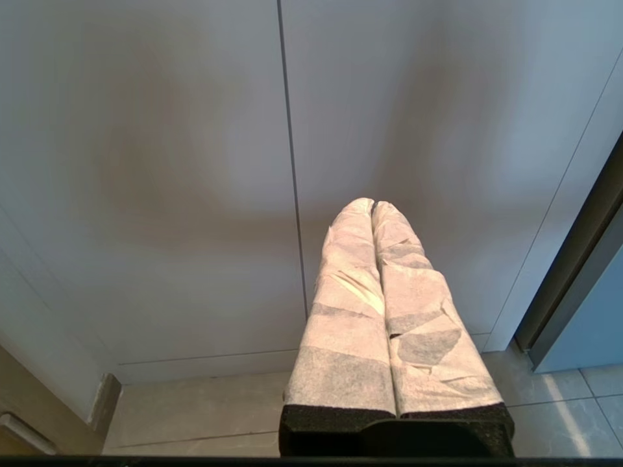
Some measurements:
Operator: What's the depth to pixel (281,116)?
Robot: About 0.597 m from the camera.
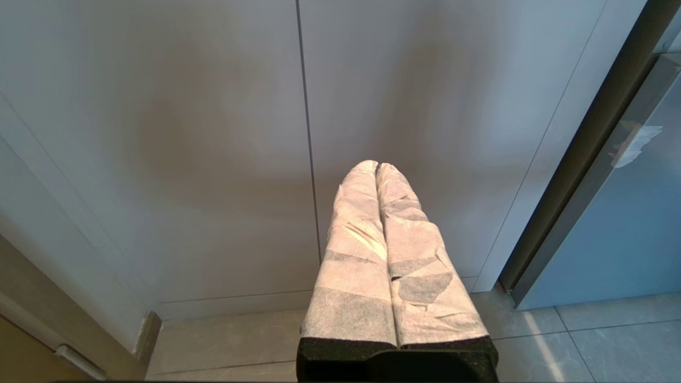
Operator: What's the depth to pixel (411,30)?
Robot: About 0.543 m from the camera.
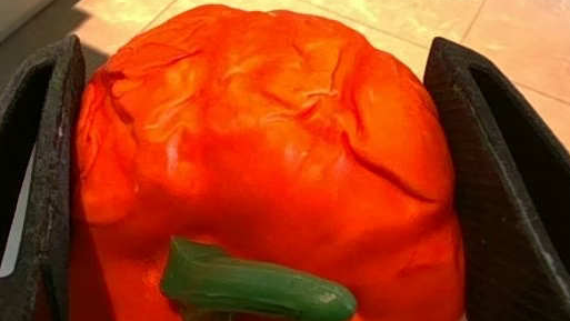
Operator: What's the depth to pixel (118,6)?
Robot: About 1.617 m from the camera.
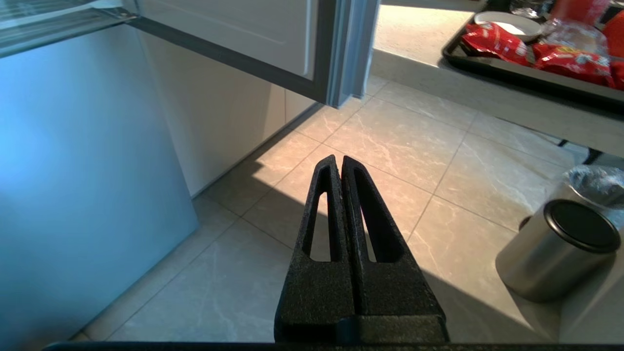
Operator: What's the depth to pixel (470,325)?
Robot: About 1.056 m from the camera.
